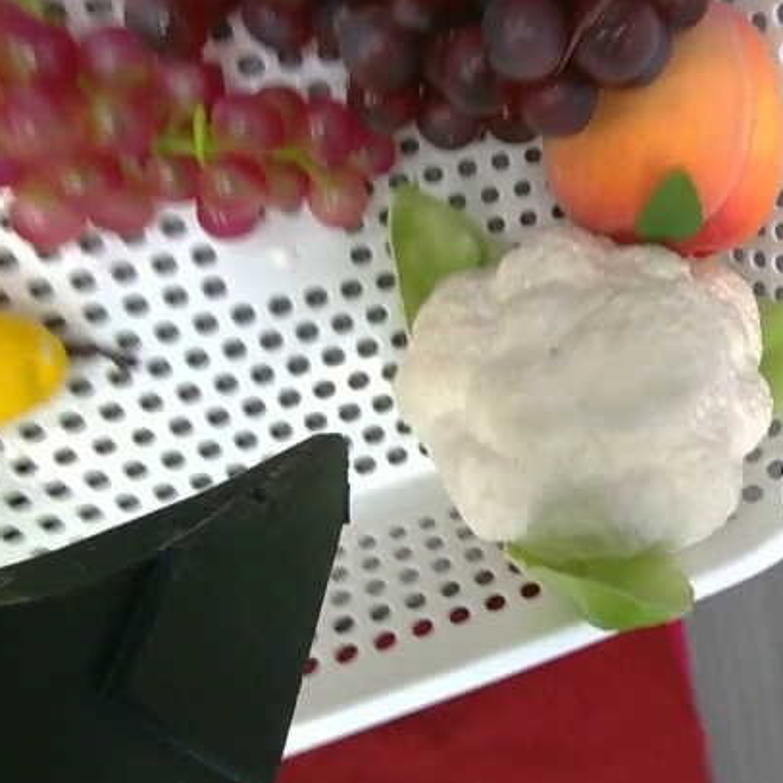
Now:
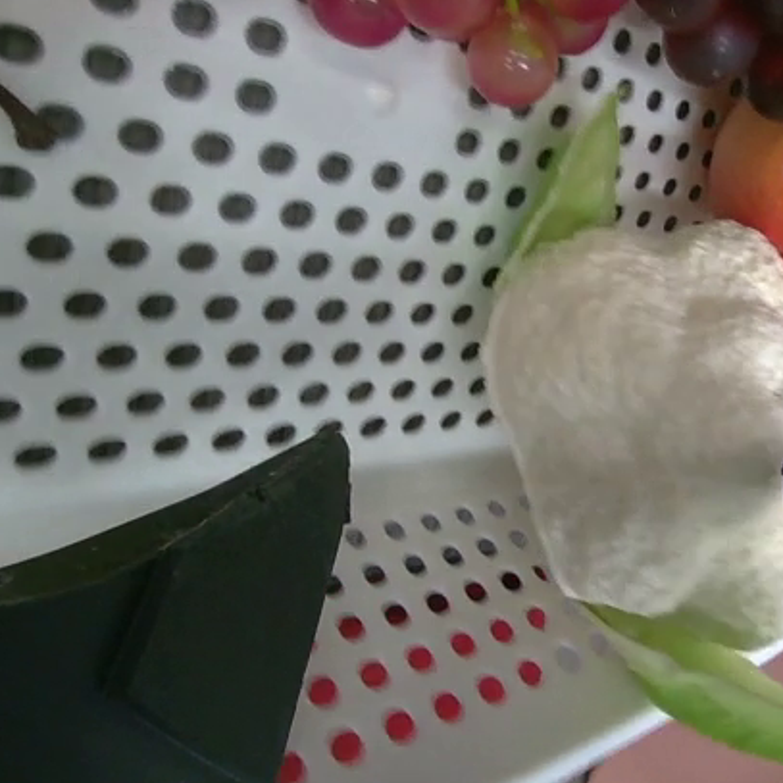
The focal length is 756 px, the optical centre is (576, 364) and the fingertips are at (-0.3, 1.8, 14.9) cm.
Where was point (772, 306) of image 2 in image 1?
[563, 283]
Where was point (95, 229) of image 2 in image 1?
[169, 386]
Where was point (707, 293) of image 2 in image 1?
[512, 292]
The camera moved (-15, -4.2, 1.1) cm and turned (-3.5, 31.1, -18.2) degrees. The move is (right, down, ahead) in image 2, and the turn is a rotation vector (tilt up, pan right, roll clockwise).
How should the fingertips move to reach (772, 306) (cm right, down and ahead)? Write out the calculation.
Same point in image 1: (563, 283)
Lens distortion: small
With the camera's turn undone = (563, 283) rotated by (3.5, -31.1, 18.2) degrees = (150, 144)
Parallax in x = 150 - 772 = -622 px
Pixels from centre = 150 - 576 = -426 px
Depth = (focal length · move right - pixels from centre · move ahead) / parallax = (756 · (-15) - (-426) · 1.1) / (-622) = (-11340 - (-468.6)) / (-622) = -10871.4 / (-622) = 17.5 cm
Right of the camera = (x - centre x) · depth / focal length = (772 - 576) · 17.5 / 756 = 4.5 cm
Down from the camera = (y - centre y) · depth / focal length = (306 - 364) · 17.5 / 756 = -1.3 cm
Offset = (right, down, depth) - fingertips = (4.5, -1.3, 17.5) - (-0.3, 1.8, 14.9) = (4.8, -3.1, 2.6) cm
If I closed now, would that point be between the fingertips? no
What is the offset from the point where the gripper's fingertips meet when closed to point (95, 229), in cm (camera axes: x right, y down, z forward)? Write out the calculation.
Same point in image 1: (169, 386)
Lens distortion: small
With the camera's turn undone = (169, 386) rotated by (3.5, -31.1, 18.2) degrees = (-659, 18)
Parallax in x = -659 - 95 = -754 px
Pixels from centre = -659 - 576 = -1235 px
Depth = (focal length · move right - pixels from centre · move ahead) / parallax = (756 · (-15) - (-1235) · 1.1) / (-754) = (-11340 - (-1358.5)) / (-754) = -9981.5 / (-754) = 13.2 cm
Right of the camera = (x - centre x) · depth / focal length = (95 - 576) · 13.2 / 756 = -8.4 cm
Down from the camera = (y - centre y) · depth / focal length = (229 - 364) · 13.2 / 756 = -2.4 cm
Offset = (right, down, depth) - fingertips = (-8.4, -2.4, 13.2) - (-0.3, 1.8, 14.9) = (-8.1, -4.2, -1.7) cm
If I closed now, would that point be between the fingertips? no
